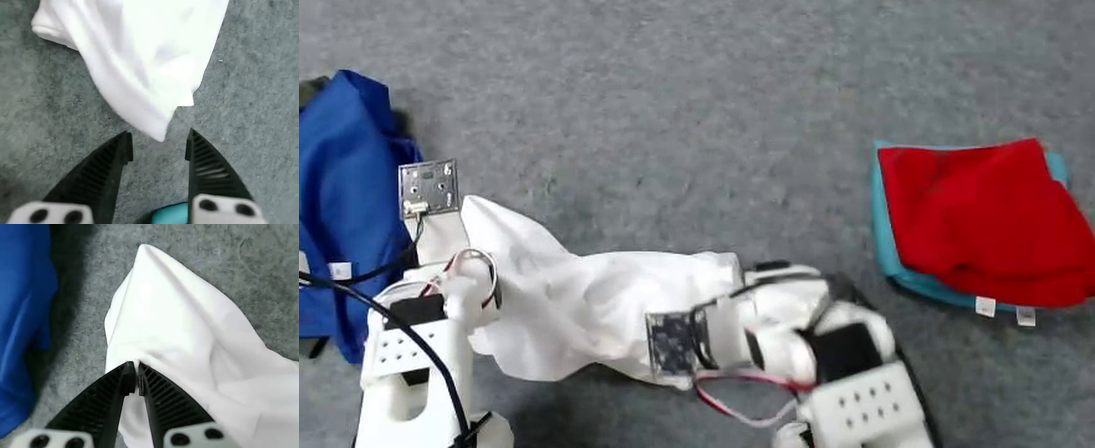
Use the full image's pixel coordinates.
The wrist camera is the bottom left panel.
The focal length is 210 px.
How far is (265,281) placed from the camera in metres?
0.140

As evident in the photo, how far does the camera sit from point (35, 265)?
11.2 cm

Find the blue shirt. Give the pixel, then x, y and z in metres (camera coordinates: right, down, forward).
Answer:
[23, 317], at (-0.063, -0.008, 0.112)

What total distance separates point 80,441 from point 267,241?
0.158m

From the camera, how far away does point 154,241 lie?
0.476 feet

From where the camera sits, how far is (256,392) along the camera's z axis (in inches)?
4.93

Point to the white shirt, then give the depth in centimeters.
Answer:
(186, 326), 12.5 centimeters

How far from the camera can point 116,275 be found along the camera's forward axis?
5.71 inches

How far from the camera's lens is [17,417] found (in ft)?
0.446

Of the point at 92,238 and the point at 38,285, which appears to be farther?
the point at 92,238

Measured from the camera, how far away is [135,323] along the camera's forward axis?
131mm

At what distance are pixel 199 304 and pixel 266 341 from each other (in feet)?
0.171

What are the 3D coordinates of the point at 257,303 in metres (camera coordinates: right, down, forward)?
(0.074, -0.020, 0.139)

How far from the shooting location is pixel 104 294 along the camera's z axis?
145 millimetres

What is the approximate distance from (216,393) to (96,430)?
76 millimetres

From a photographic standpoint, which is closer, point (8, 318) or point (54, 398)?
point (8, 318)

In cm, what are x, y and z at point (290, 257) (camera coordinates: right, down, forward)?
(9.6, -5.0, 14.0)

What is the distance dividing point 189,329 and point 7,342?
0.325 feet

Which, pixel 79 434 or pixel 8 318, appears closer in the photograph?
pixel 79 434
